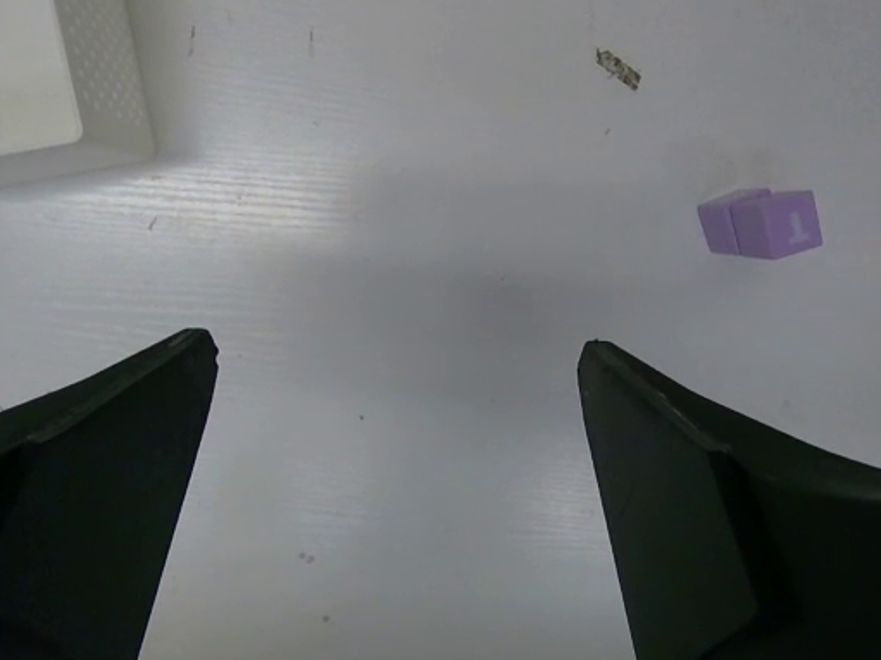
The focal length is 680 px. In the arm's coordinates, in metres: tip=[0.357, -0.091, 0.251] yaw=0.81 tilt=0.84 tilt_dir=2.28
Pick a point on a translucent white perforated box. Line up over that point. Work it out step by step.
Translucent white perforated box: pixel (4, 81)
Spot straight below the gripper: (363, 282)
Error right in the picture ≈ -0.193 m
Error up in the picture ≈ 0.107 m
Picture right, in the arm's axes = (cos(yaw), sin(yaw)) = (cos(0.81), sin(0.81)) = (0.689, 0.724)
Picture up, in the arm's axes = (-sin(yaw), cos(yaw)) = (-0.724, 0.689)
Move = error right * picture right + error up * picture up = -0.193 * (0.689, 0.724) + 0.107 * (-0.724, 0.689) = (-0.210, -0.066) m
New position = tip + move = (0.357, -0.091) + (-0.210, -0.066) = (0.147, -0.157) m
Distance to move = sqrt((-0.210)^2 + (-0.066)^2) = 0.220 m
Lined up before moving (within 0.02 m)? 0.220 >= 0.02, so no
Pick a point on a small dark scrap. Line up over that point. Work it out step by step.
Small dark scrap: pixel (614, 64)
Spot straight below the gripper: (363, 282)
Error right in the picture ≈ 0.143 m
Error up in the picture ≈ 0.127 m
Picture right, in the arm's axes = (cos(yaw), sin(yaw)) = (cos(0.81), sin(0.81)) = (0.689, 0.724)
Picture up, in the arm's axes = (-sin(yaw), cos(yaw)) = (-0.724, 0.689)
Move = error right * picture right + error up * picture up = 0.143 * (0.689, 0.724) + 0.127 * (-0.724, 0.689) = (0.007, 0.191) m
New position = tip + move = (0.357, -0.091) + (0.007, 0.191) = (0.364, 0.100) m
Distance to move = sqrt(0.007^2 + 0.191^2) = 0.191 m
Lined up before moving (within 0.02 m)? 0.191 >= 0.02, so no
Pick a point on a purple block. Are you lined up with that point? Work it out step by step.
Purple block: pixel (774, 224)
Spot straight below the gripper: (363, 282)
Error right in the picture ≈ 0.207 m
Error up in the picture ≈ 0.034 m
Picture right, in the arm's axes = (cos(yaw), sin(yaw)) = (cos(0.81), sin(0.81)) = (0.689, 0.724)
Picture up, in the arm's axes = (-sin(yaw), cos(yaw)) = (-0.724, 0.689)
Move = error right * picture right + error up * picture up = 0.207 * (0.689, 0.724) + 0.034 * (-0.724, 0.689) = (0.118, 0.173) m
New position = tip + move = (0.357, -0.091) + (0.118, 0.173) = (0.475, 0.082) m
Distance to move = sqrt(0.118^2 + 0.173^2) = 0.209 m
Lined up (within 0.02 m)? 0.209 >= 0.02, so no
